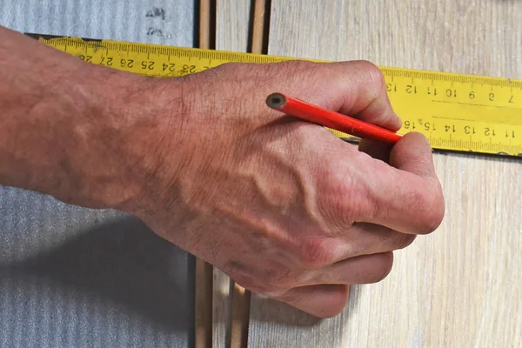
larger camera distance the spot at 121,193 or the spot at 445,26: The spot at 445,26
the red pencil at 331,119 depth from viewpoint: 12 inches
distance from camera to the spot at 181,15: 16 inches
distance camera to the spot at 460,138: 15 inches
range the red pencil at 331,119 to the spot at 121,193: 4 inches
